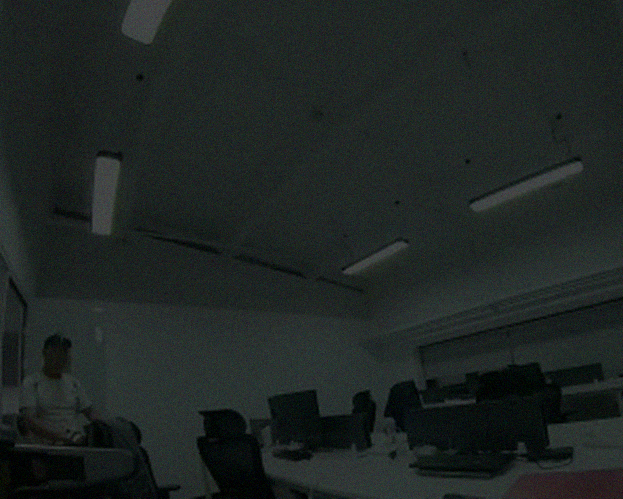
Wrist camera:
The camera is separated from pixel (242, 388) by 4.30 metres.
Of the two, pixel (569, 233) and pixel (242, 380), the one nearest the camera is pixel (569, 233).
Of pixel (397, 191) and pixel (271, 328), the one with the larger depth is pixel (271, 328).
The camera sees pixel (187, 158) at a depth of 3.55 metres.
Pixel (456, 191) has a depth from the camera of 3.69 metres.
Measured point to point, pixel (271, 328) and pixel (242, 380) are 0.92 metres apart.
